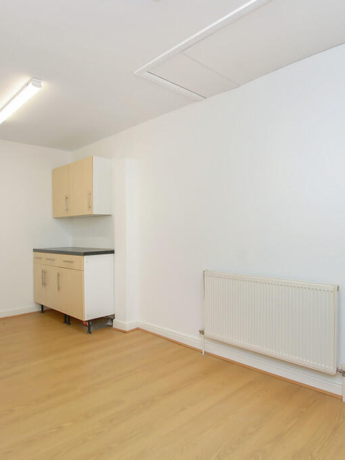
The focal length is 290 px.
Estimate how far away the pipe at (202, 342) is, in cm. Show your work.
Opposite edges: (201, 328), (202, 354)
True size ≈ 24.5 cm
Apparent size = √((202 - 201)² + (354 - 328)²) = 26 px
Distance from the camera = focal length · true size / apparent size = 290 · 24.5 / 26 = 273.3 cm
